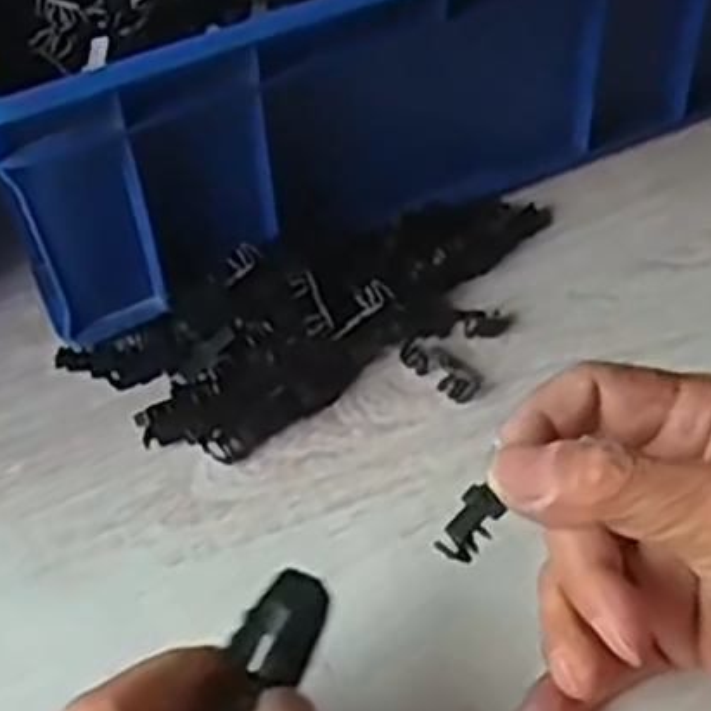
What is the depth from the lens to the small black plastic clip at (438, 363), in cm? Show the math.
Edges: (404, 342), (476, 395)
True span across the view ≈ 3.4 cm
Span in the image = √((476 − 404)² + (395 − 342)²) = 89 px
Focal length ≈ 1200 px
Depth = focal length × true span ÷ span in the image = 1200 × 3.4 ÷ 89 = 45.8 cm
